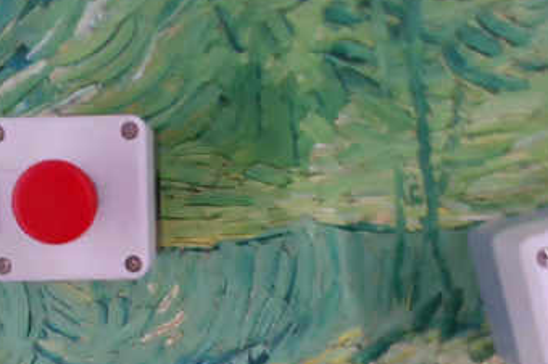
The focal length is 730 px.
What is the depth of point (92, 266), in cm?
32.2
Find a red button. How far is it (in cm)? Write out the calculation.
Location: (53, 189)
Endpoints: (13, 202), (97, 202)
Apparent span = 97 - 13 = 84 px
Actual span ≈ 3.4 cm
Depth = focal length × actual span / apparent span = 730 × 3.4 / 84 = 29.5 cm
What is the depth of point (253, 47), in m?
0.371
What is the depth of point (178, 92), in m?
0.377
